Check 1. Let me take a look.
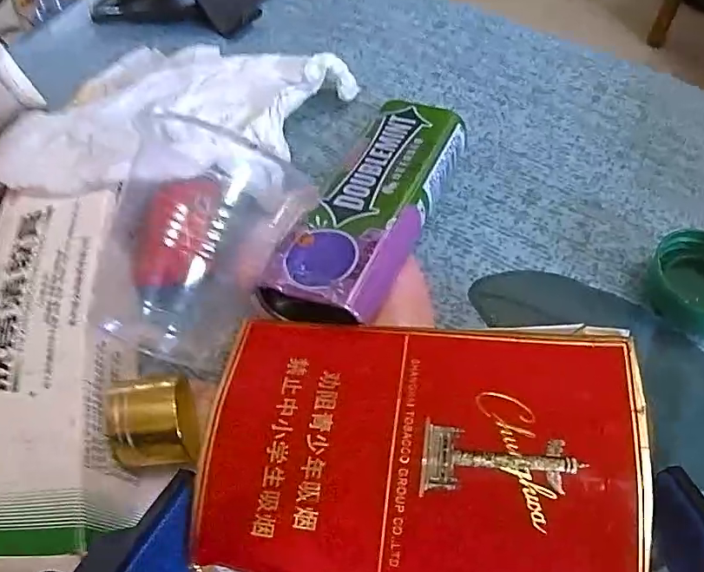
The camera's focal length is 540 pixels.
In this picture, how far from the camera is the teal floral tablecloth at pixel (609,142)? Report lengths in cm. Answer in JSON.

{"answer_cm": 17}

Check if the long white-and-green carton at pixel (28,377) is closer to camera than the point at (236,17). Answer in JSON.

{"answer": true}

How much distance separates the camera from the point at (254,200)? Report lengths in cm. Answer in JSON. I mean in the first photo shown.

{"answer_cm": 15}

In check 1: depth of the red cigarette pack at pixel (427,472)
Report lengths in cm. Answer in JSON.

{"answer_cm": 9}

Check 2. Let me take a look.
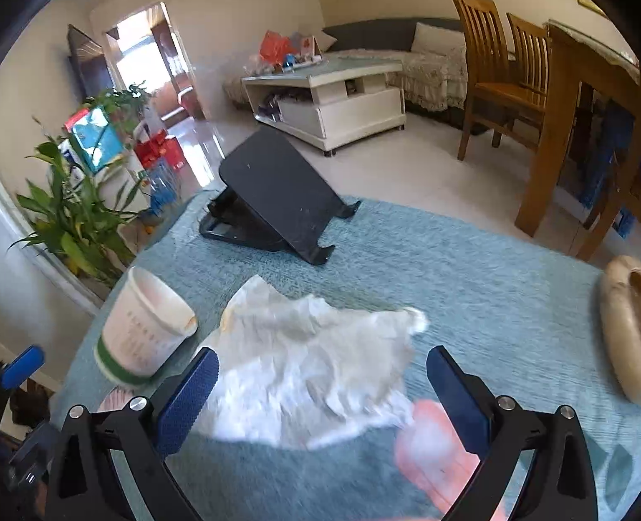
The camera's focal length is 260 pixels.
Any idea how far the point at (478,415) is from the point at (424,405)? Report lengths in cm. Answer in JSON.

{"answer_cm": 6}

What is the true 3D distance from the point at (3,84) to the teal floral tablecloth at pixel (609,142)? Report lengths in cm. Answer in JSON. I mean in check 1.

{"answer_cm": 24}

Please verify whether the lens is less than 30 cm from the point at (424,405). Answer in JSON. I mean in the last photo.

{"answer": true}

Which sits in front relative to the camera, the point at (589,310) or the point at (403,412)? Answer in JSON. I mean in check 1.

{"answer": "point at (403,412)"}

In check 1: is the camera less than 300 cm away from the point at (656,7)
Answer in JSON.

{"answer": true}

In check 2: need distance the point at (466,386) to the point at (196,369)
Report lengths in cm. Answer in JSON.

{"answer_cm": 10}

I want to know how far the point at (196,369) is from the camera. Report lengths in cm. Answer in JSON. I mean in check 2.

{"answer_cm": 9}

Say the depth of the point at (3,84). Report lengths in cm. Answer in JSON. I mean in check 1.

{"answer_cm": 18}

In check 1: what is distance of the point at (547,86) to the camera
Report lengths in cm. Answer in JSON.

{"answer_cm": 19}

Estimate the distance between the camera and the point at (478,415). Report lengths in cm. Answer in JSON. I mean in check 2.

{"answer_cm": 6}

